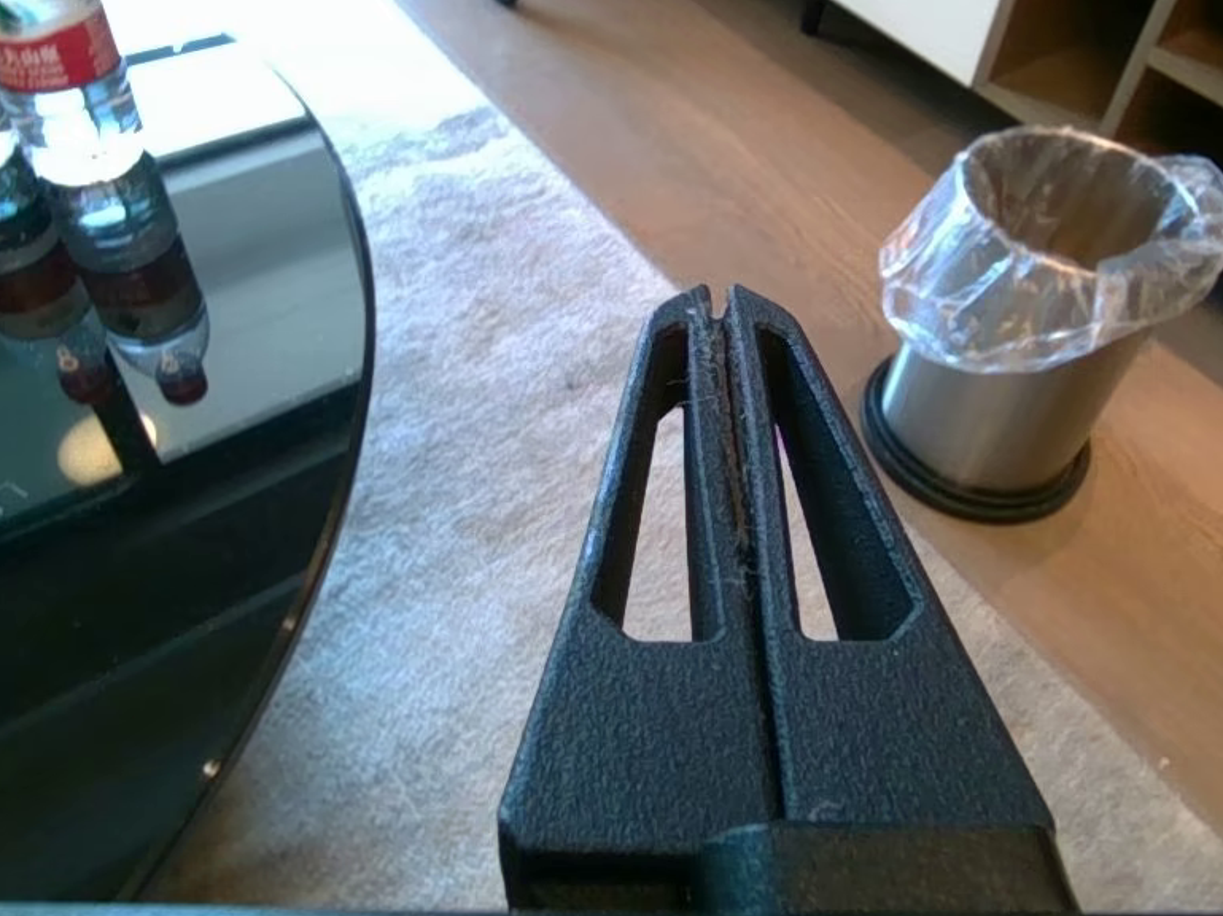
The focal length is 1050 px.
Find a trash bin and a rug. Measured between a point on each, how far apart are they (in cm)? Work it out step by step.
Trash bin: pixel (1028, 277), depth ≈ 78.0 cm
Rug: pixel (349, 818), depth ≈ 78.4 cm
Gap across the image ≈ 64.7 cm
Depth gap = 78.4 - 78.0 = 0.4 cm
Distance = √(gap across the image² + depth gap²) = √(64.7² + 0.4²) = 64.7 cm
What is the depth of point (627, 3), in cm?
165.7
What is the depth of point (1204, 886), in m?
0.788
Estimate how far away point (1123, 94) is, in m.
1.142
